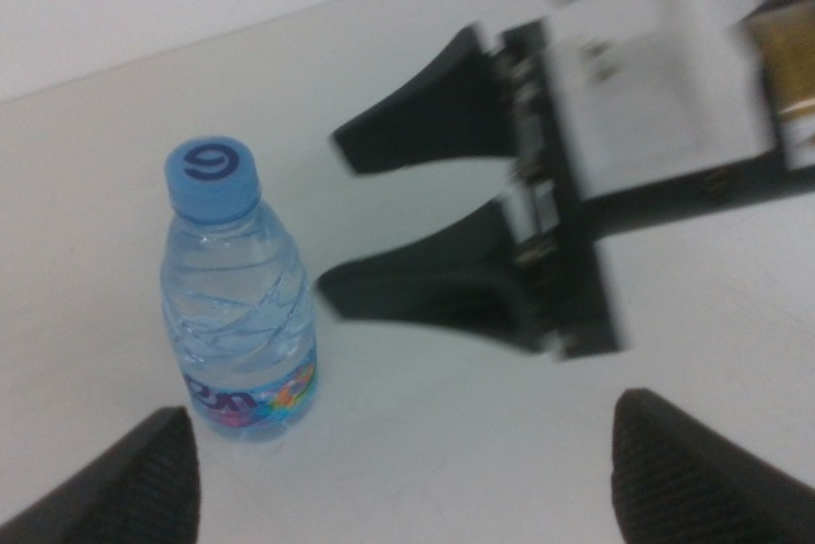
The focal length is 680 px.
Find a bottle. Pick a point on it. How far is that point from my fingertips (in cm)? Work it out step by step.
Where the fingertips would meet: pixel (411, 448), depth ≈ 11.9 cm
Bottle: pixel (236, 296), depth ≈ 26.9 cm
Ahead = object depth - fingertip depth = 26.9 - 11.9 = 15.0 cm
Right of the fingertips ≈ -6.4 cm
Down from the fingertips ≈ -2.1 cm
Distance = sqrt(ahead^2 + right^2 + down^2) = sqrt(15.0^2 + (-6.4)^2 + (-2.1)^2) = 16.4 cm
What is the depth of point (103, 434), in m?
0.345
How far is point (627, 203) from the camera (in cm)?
19.8
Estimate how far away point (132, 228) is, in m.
0.441
